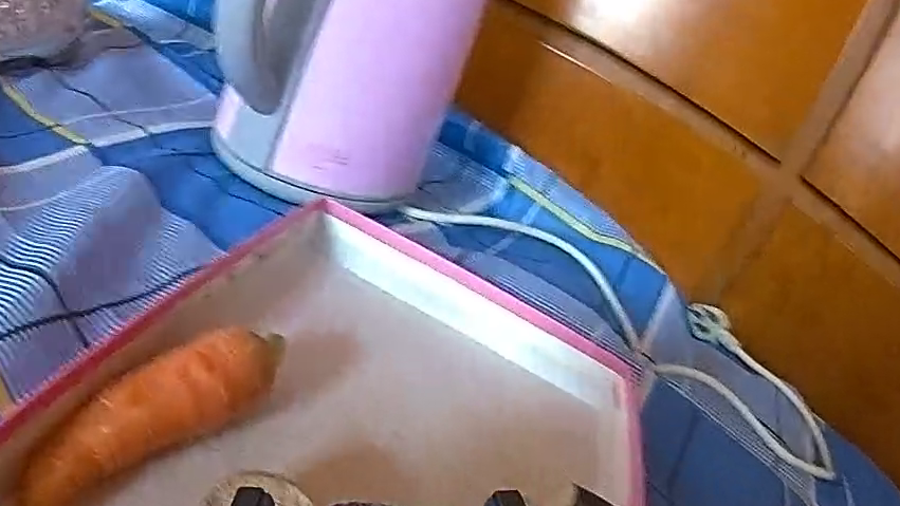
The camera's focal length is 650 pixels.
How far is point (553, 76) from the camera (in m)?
0.50
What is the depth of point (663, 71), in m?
0.46
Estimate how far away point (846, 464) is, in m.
0.43
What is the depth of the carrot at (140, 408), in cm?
19.5
